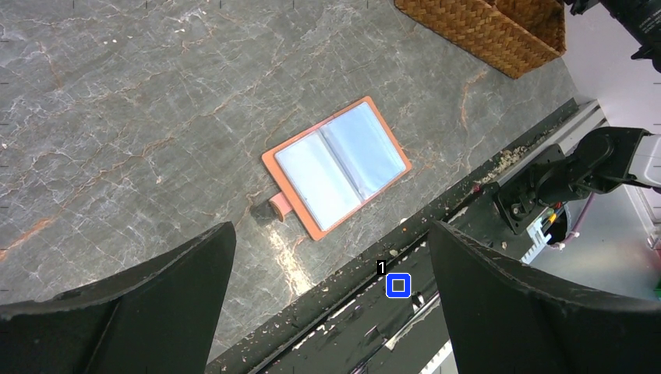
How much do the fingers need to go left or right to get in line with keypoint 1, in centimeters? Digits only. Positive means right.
7.4

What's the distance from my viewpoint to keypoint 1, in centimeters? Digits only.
38.5

